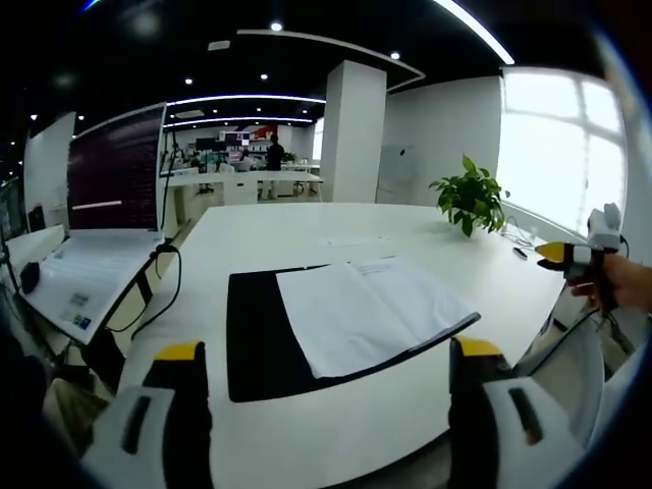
Give the depth of the surface at x=369, y=302 relative to the camera.
A: 40.7 cm
B: 19.2 cm
C: 27.9 cm
D: 13.1 cm
=> A: 40.7 cm
How far is the surface at x=376, y=396 from me, looking through this camera?
A: 22.5 cm
B: 15.9 cm
=> A: 22.5 cm
does the surface at x=207, y=179 exceed 100 cm in distance from the camera
A: No
B: Yes
=> B: Yes
Am I right that the surface at x=265, y=107 is closer to the camera than the surface at x=231, y=256, or not?
A: Yes
B: No
=> B: No
how far is it the surface at x=376, y=396 to the surface at x=231, y=256
A: 71.7 cm
B: 49.7 cm
=> B: 49.7 cm
How much further from the camera does the surface at x=444, y=96 appear to be than the surface at x=454, y=301?
A: 53.0 cm
B: 370.9 cm
C: 194.0 cm
D: 101.4 cm
=> C: 194.0 cm
